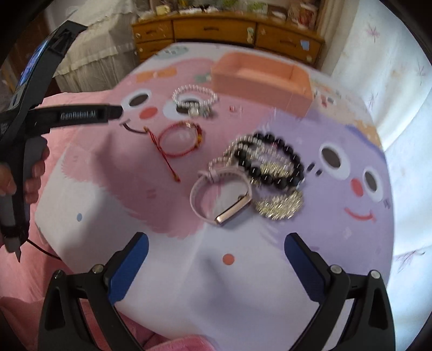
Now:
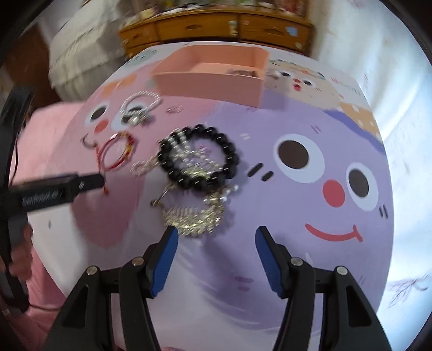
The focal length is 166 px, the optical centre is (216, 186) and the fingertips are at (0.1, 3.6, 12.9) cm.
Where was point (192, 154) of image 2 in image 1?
[265, 154]
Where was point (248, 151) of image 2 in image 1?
[303, 153]
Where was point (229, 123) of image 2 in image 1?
[286, 129]
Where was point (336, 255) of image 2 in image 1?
[362, 230]
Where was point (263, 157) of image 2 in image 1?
[313, 158]
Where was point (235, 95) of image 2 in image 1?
[288, 105]
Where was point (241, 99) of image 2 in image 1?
[291, 109]
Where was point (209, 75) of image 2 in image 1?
[265, 84]
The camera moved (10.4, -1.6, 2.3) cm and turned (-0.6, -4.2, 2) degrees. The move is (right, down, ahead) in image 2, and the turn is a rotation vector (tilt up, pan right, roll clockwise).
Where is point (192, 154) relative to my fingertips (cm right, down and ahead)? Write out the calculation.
Match in image 1: (265, 154)
Lens distortion: small
Corrected for the turn = (265, 154) rotated by (0.6, 4.2, -2) degrees = (277, 149)
Shift in x = 277 - 192 = 85 px
Pixels from centre = 277 - 216 = 61 px
Depth = (focal length × move right - pixels from centre × move ahead) / shift = (166 × 10.4 - 61 × 2.3) / 85 = (1726.4 - 140.3) / 85 = 1586.1 / 85 = 18.7 cm
Right of the camera = (x - centre x) × depth / focal length = (192 - 216) × 18.7 / 166 = -2.7 cm
Down from the camera = (y - centre y) × depth / focal length = (154 - 186) × 18.7 / 166 = -3.6 cm
From the fingertips = (right, down, depth) - fingertips = (-2.7, -3.6, 18.7) - (0.1, 3.6, 12.9) = (-2.8, -7.2, 5.8) cm
Between the fingers? no
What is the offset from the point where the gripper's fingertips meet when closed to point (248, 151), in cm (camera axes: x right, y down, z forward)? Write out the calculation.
Match in image 1: (303, 153)
Lens distortion: too large to triangulate
Depth by eye ≈ 18.0 cm
Right of the camera = (x - centre x) × depth / focal length = (248 - 216) × 18.0 / 166 = 3.5 cm
Down from the camera = (y - centre y) × depth / focal length = (151 - 186) × 18.0 / 166 = -3.8 cm
From the fingertips = (right, down, depth) - fingertips = (3.5, -3.8, 18.0) - (0.1, 3.6, 12.9) = (3.4, -7.4, 5.1) cm
Between the fingers? no
